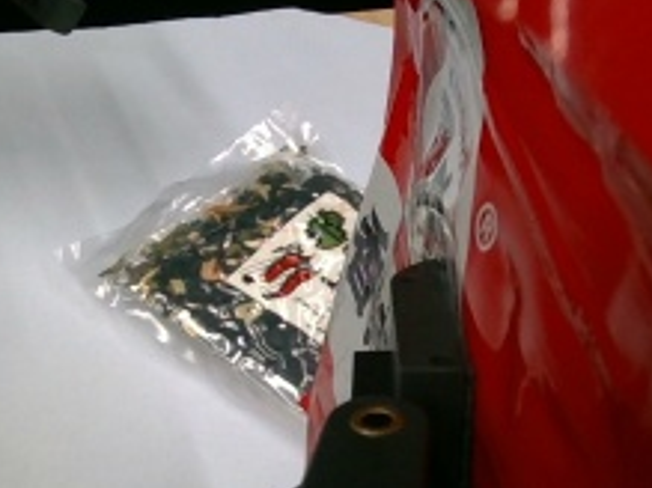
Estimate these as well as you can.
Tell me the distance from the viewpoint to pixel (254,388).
Depth: 13.4in.
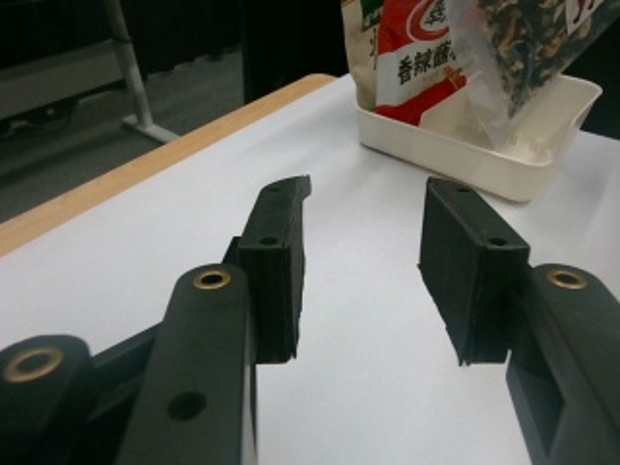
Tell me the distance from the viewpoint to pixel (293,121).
Depth: 22.1in.
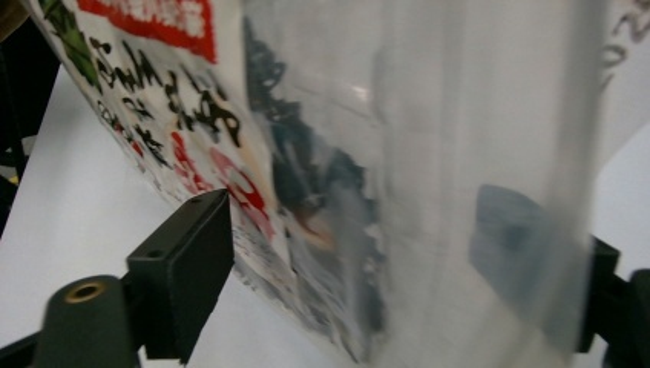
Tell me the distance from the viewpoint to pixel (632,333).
Depth: 2.4in.
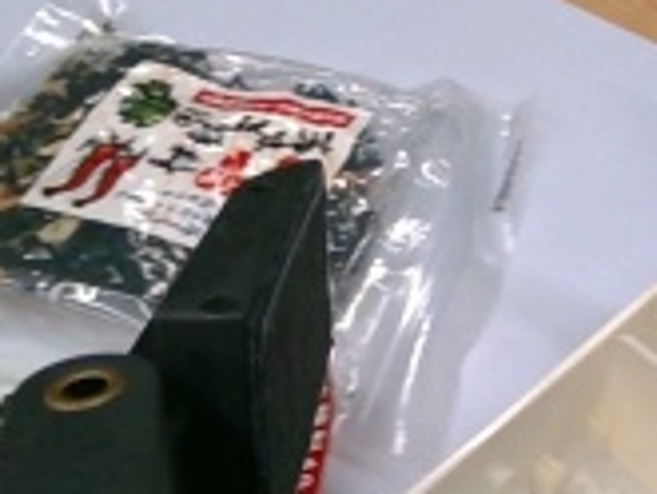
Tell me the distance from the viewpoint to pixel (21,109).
Depth: 17.0in.
